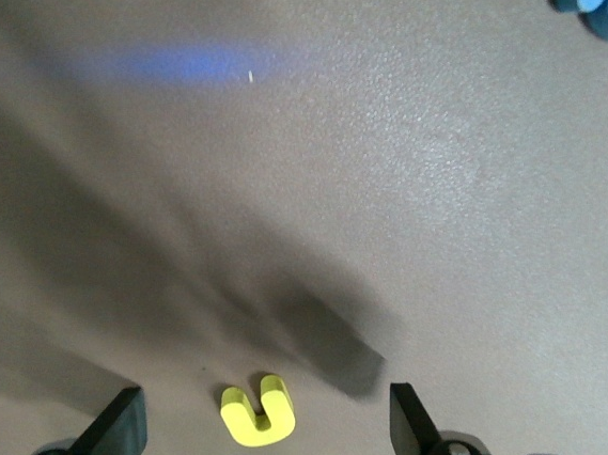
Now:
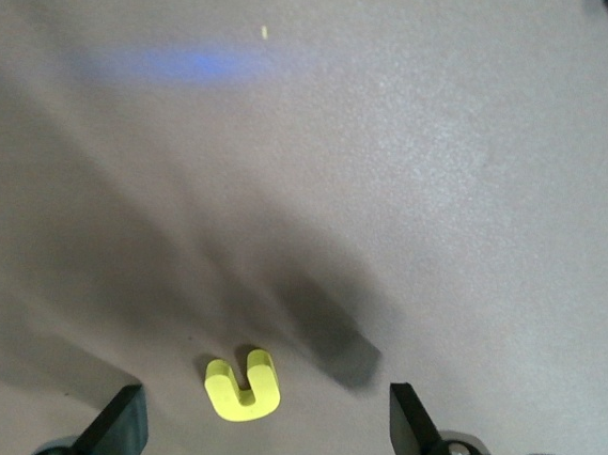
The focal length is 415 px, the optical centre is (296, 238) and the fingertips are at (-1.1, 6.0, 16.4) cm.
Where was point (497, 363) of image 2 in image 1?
[509, 372]
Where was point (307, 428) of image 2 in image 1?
[324, 448]
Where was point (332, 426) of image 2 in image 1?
[348, 443]
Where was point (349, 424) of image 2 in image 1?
[366, 442]
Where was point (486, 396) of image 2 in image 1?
[502, 405]
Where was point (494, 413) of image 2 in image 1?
[512, 422]
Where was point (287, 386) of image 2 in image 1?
[301, 408]
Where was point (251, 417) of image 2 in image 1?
[268, 441]
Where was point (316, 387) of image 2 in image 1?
[328, 405]
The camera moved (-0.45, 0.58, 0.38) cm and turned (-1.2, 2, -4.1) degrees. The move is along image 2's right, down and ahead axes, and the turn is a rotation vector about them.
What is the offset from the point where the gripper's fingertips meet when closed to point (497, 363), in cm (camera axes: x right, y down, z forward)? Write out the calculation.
Same point in image 1: (509, 372)
Lens distortion: small
With the camera's turn undone = (509, 372) rotated by (1.2, -2, 4.1) degrees = (480, 374)
Disparity in x = 480 - 497 = -17 px
Pixels from centre = 480 - 296 = 184 px
Depth = (focal length * move right - pixels from centre * move ahead) / disparity = (415 * (-0.45) - 184 * 0.38) / (-17) = (-186.75 - 69.92) / (-17) = -256.67 / (-17) = 15.1 cm
Right of the camera = (x - centre x) * depth / focal length = (497 - 296) * 15.1 / 415 = 7.3 cm
Down from the camera = (y - centre y) * depth / focal length = (363 - 238) * 15.1 / 415 = 4.5 cm
From the fingertips = (right, down, depth) - fingertips = (7.3, 4.5, 15.1) - (-1.1, 6.0, 16.4) = (8.4, -1.5, -1.3) cm
Is that point where the fingertips would close? no
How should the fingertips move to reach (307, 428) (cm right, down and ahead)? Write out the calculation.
Same point in image 1: (324, 448)
Lens distortion: small
With the camera's turn undone = (324, 448) rotated by (1.2, -2, 4.1) degrees = (295, 438)
Disparity in x = 295 - 307 = -12 px
Pixels from centre = 295 - 296 = -1 px
Depth = (focal length * move right - pixels from centre * move ahead) / disparity = (415 * (-0.45) - (-1) * 0.38) / (-12) = (-186.75 - (-0.38)) / (-12) = -186.37 / (-12) = 15.5 cm
Right of the camera = (x - centre x) * depth / focal length = (307 - 296) * 15.5 / 415 = 0.4 cm
Down from the camera = (y - centre y) * depth / focal length = (428 - 238) * 15.5 / 415 = 7.1 cm
From the fingertips = (right, down, depth) - fingertips = (0.4, 7.1, 15.5) - (-1.1, 6.0, 16.4) = (1.5, 1.1, -0.9) cm
Is that point where the fingertips would close? maybe
